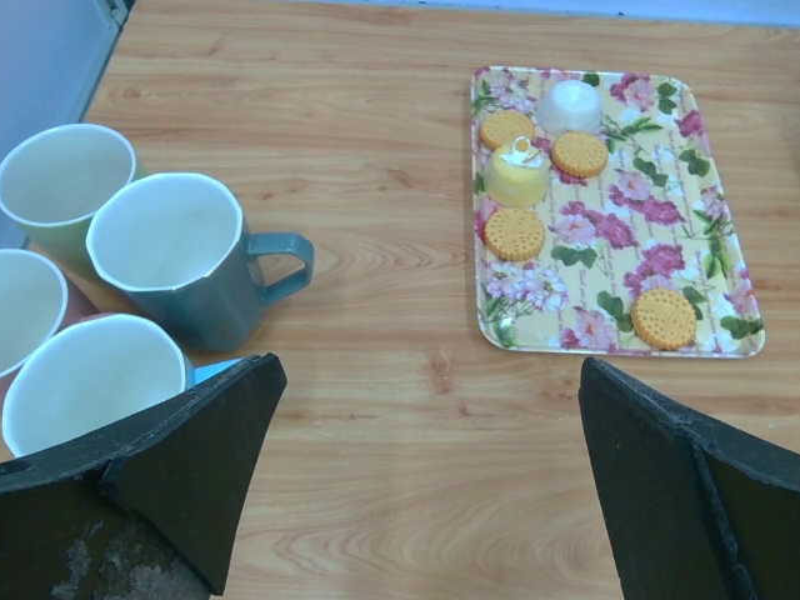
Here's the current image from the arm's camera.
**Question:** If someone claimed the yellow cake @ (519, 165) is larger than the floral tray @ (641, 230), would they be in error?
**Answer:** yes

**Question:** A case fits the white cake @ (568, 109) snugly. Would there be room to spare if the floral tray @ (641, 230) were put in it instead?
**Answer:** no

